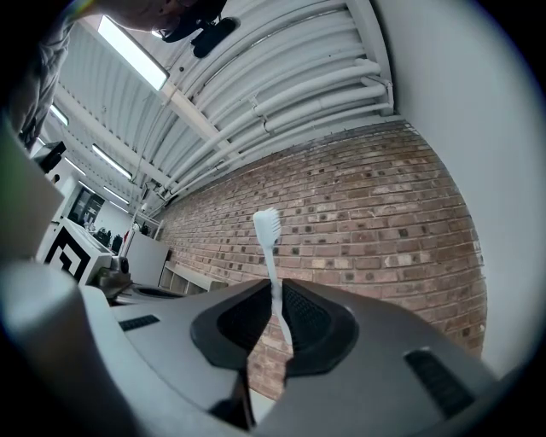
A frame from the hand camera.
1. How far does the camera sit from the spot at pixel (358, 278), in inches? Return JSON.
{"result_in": 17.4}
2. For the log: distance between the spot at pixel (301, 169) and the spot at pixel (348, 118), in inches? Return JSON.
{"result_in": 26.2}
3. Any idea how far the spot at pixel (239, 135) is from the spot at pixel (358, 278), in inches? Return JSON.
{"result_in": 65.1}
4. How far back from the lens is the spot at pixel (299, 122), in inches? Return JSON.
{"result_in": 34.8}
